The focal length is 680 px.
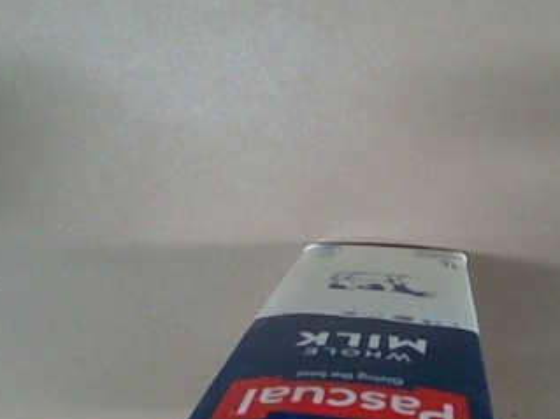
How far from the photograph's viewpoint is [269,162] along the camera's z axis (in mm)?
313

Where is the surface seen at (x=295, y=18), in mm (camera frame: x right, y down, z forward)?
(8, -81, 300)

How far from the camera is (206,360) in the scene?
0.337 metres

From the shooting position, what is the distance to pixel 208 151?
1.044 ft

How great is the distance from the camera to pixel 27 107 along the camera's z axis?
33.2 cm

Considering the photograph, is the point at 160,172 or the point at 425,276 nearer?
the point at 425,276

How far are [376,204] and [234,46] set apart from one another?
0.092 meters

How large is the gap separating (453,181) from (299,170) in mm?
69

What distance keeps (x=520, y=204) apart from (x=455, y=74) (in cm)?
6.4

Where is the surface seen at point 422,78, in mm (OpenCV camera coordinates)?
(62, -57, 294)

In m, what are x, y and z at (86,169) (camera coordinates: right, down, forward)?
(-0.087, -0.018, 0.331)

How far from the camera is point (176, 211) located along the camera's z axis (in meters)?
0.326

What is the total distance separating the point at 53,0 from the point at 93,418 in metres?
0.199

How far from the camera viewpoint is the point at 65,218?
33.8 centimetres

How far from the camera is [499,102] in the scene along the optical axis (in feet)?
0.946

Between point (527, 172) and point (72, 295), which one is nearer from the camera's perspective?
point (527, 172)

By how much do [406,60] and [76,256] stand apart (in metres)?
0.180

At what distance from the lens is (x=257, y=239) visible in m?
0.321

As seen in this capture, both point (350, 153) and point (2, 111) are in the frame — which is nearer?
point (350, 153)

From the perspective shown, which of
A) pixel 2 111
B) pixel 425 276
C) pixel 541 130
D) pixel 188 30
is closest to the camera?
pixel 425 276

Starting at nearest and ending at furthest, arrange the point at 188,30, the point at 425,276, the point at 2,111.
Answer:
1. the point at 425,276
2. the point at 188,30
3. the point at 2,111

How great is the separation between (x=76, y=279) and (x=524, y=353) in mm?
217

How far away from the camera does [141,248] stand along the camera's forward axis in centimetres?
33.3
